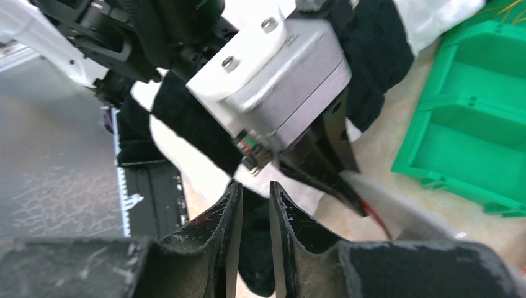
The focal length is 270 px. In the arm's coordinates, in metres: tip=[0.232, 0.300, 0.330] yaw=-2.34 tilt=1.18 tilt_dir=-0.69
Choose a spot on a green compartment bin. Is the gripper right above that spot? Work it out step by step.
Green compartment bin: at (463, 152)
Where the gripper would land: (292, 220)
Gap right in the picture ≈ 0.272 m
Gap up in the picture ≈ 0.100 m
Picture right, in the arm's axes = (cos(yaw), sin(yaw)) = (cos(-2.34), sin(-2.34)) = (-0.696, -0.718)
Picture up, in the arm's axes = (-sin(yaw), cos(yaw)) = (0.718, -0.696)
Move = gap right × picture right + gap up × picture up = 0.272 × (-0.696, -0.718) + 0.100 × (0.718, -0.696) = (-0.118, -0.265) m
Target = tip + move = (0.232, 0.300) + (-0.118, -0.265) = (0.114, 0.035) m
Length of the move = √((-0.118)² + (-0.265)²) = 0.290 m
Lined up (within 0.02 m)? 0.290 ≥ 0.02, so no
